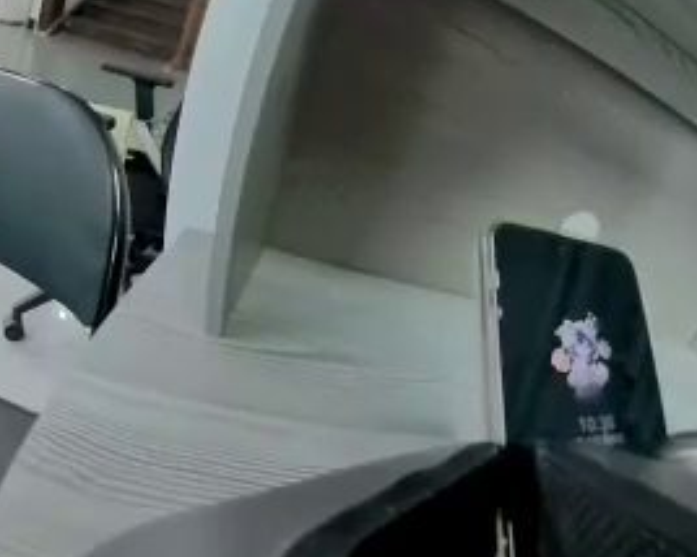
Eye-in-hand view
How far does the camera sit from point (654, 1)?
~18.9 cm.
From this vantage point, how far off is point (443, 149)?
~33.2 cm.
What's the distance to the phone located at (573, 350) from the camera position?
~11.8 cm.
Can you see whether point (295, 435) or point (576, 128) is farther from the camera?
Point (576, 128).
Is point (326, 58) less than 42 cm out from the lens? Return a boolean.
True
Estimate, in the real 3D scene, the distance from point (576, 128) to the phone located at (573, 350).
~28.5 cm.
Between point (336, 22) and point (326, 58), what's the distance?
~3.0 cm.
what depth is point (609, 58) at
~25.5 cm.
